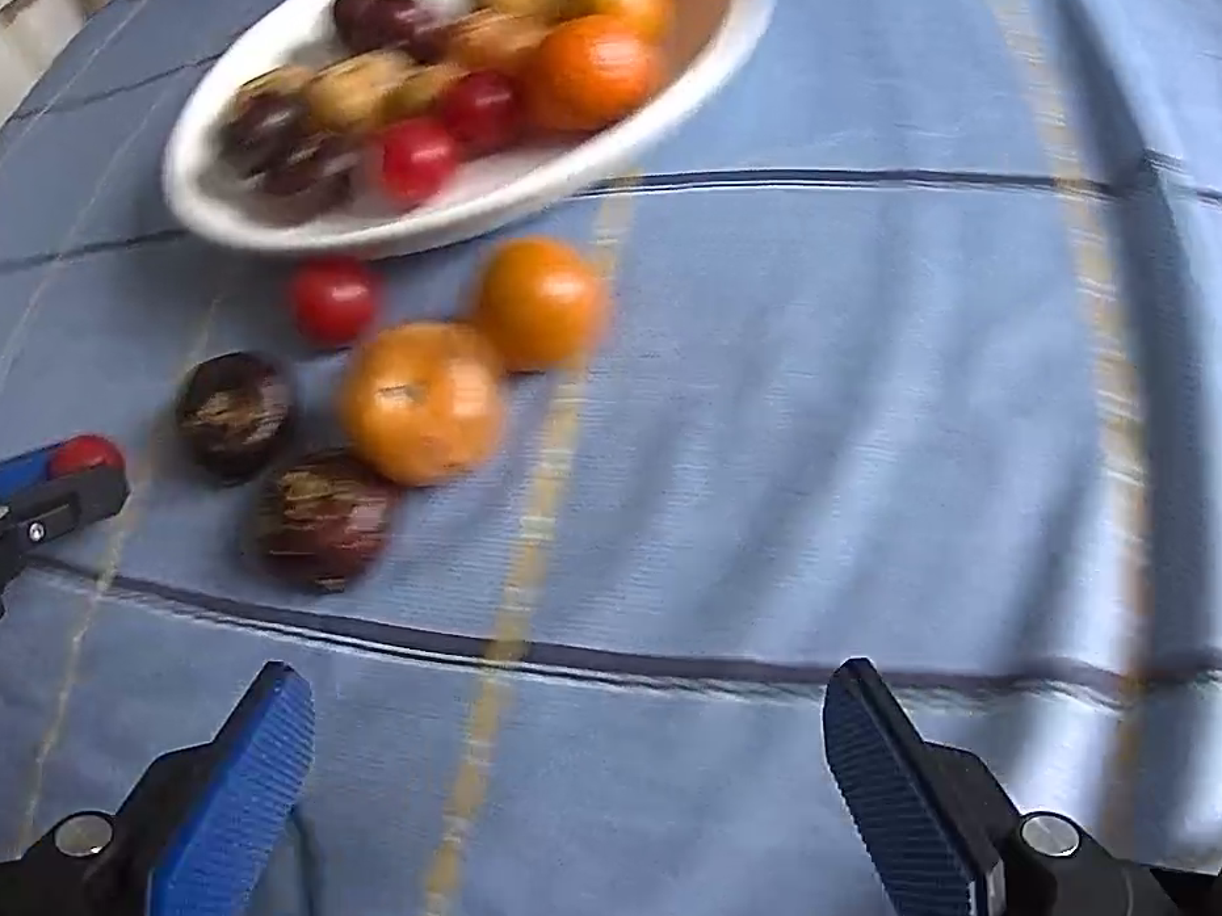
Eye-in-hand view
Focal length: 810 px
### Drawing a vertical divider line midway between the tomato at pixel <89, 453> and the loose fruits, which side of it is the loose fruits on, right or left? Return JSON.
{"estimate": "right"}

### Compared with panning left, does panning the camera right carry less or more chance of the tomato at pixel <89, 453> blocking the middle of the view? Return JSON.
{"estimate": "less"}

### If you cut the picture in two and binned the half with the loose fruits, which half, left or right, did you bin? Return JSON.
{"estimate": "left"}

